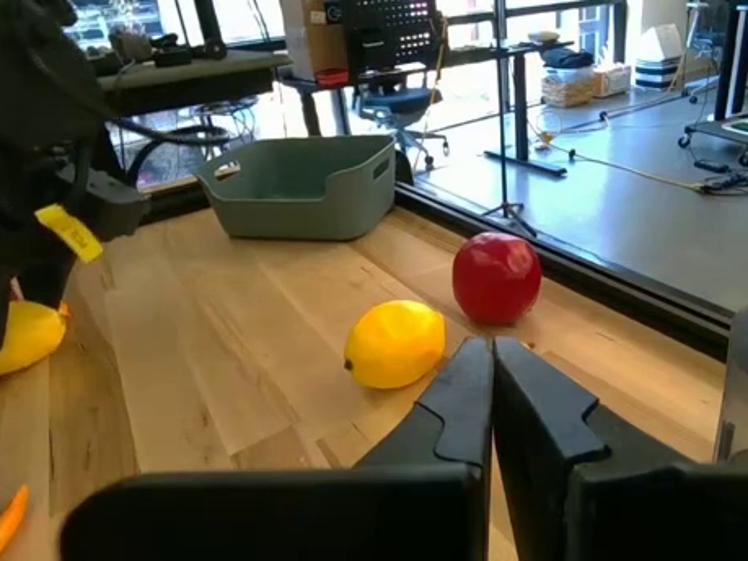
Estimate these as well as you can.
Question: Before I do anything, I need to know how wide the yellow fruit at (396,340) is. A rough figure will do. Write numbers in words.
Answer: six centimetres

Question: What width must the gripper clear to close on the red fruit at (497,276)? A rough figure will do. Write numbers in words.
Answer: six centimetres

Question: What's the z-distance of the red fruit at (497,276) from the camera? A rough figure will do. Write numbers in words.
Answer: thirty-seven centimetres

